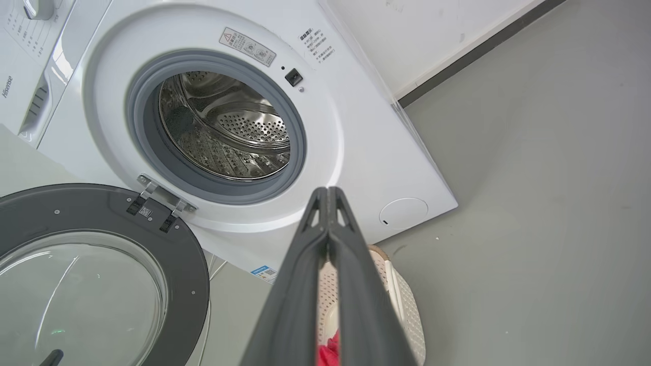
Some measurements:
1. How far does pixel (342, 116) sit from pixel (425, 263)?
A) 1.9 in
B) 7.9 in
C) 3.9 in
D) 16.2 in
D) 16.2 in
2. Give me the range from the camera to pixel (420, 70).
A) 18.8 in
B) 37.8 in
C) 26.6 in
B) 37.8 in
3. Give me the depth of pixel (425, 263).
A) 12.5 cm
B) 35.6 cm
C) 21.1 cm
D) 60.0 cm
D) 60.0 cm
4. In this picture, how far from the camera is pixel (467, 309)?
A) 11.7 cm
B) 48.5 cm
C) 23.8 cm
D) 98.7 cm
B) 48.5 cm
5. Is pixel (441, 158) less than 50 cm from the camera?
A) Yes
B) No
B) No
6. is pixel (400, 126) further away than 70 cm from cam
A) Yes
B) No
B) No
